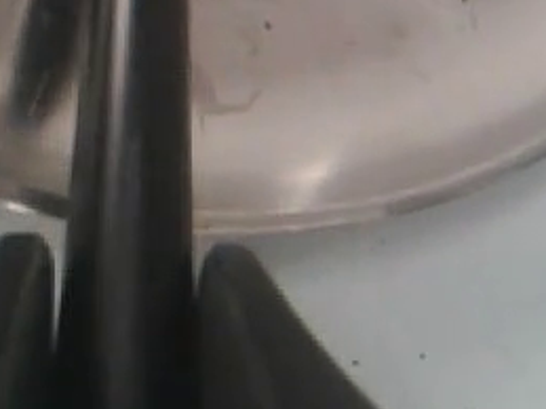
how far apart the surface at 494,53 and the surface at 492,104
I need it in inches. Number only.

0.4

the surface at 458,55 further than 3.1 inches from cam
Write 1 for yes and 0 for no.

1

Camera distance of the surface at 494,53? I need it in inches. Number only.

7.6

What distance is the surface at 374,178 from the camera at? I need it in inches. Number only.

7.0

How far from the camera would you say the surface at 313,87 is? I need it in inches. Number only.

7.1

